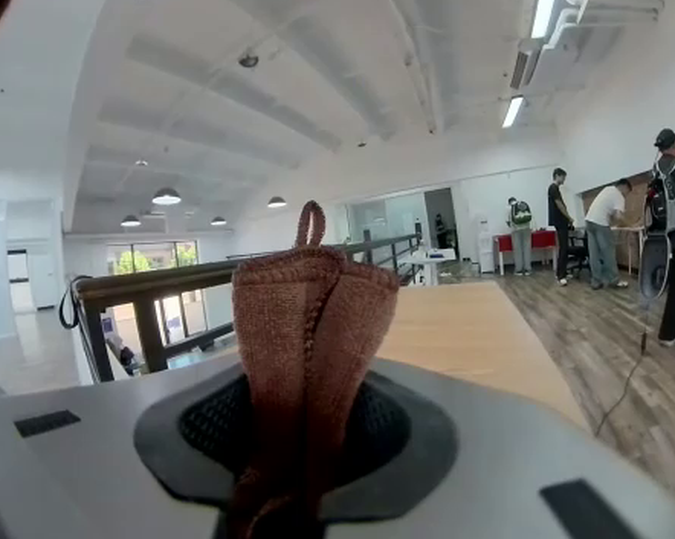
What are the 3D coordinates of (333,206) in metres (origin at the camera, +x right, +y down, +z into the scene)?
(-0.091, -1.945, 7.048)

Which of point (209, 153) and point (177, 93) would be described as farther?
point (209, 153)

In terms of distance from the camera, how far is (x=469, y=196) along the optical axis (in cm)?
544.1

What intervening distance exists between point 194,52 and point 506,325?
4.162 m

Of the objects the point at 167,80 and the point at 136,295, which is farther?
the point at 167,80

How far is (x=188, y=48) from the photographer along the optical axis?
182.6 cm

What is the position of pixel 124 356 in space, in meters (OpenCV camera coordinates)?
(-7.319, 3.411, 5.977)

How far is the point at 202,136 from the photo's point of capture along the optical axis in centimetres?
403.9

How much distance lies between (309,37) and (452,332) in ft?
11.617

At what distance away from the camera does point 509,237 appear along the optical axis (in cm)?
462.6

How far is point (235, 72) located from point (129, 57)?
163.9 cm

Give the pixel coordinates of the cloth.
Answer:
[307,333]

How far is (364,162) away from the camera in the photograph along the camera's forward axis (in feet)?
20.947

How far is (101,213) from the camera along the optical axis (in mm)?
5048

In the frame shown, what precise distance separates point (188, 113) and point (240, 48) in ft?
6.095

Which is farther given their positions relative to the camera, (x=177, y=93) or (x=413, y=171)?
(x=413, y=171)

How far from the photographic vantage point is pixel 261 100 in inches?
137.71

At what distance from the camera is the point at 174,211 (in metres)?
6.819
